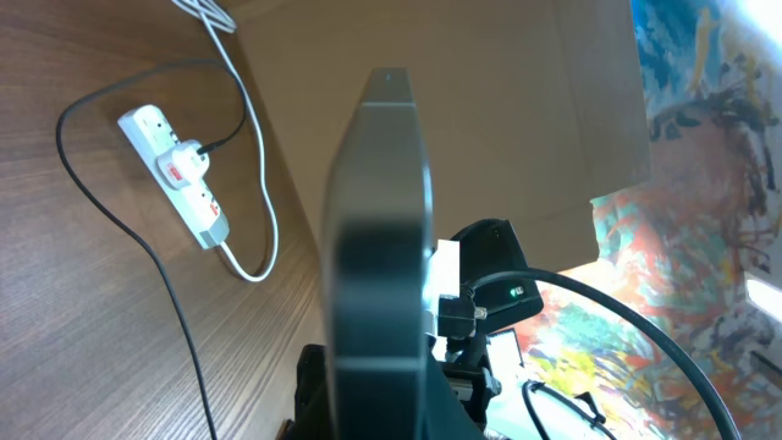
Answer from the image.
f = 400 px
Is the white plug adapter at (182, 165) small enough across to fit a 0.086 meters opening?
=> yes
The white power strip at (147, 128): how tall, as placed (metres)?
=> 0.028
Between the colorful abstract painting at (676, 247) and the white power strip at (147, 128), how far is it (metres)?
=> 2.605
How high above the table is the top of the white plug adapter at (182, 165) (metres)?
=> 0.058
